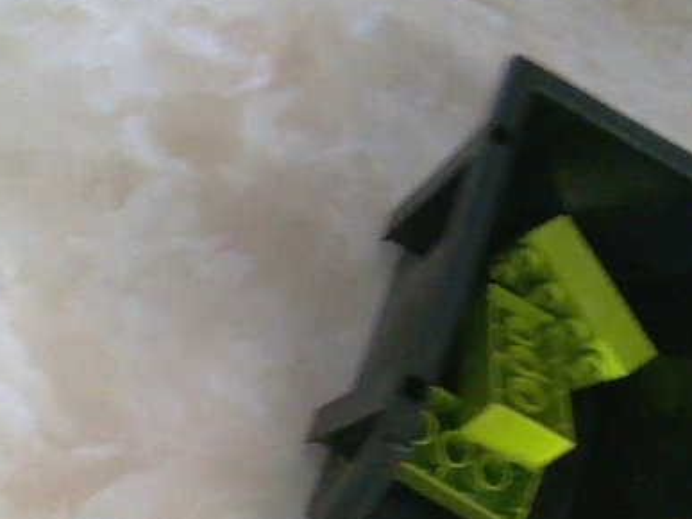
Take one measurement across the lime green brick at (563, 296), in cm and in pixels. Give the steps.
True size ≈ 6.4 cm
Edges: (524, 236), (617, 378)
Size in pixels = √((617 − 524)² + (378 − 236)²) = 170 px
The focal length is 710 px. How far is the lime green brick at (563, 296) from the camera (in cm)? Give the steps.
Depth = focal length × true size / size in pixels = 710 × 6.4 / 170 = 26.7 cm
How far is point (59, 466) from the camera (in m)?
0.237
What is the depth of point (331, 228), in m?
0.287
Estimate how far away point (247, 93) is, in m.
0.295
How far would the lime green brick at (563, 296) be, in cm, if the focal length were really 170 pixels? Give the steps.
Depth = focal length × true size / size in pixels = 170 × 6.4 / 170 = 6.4 cm
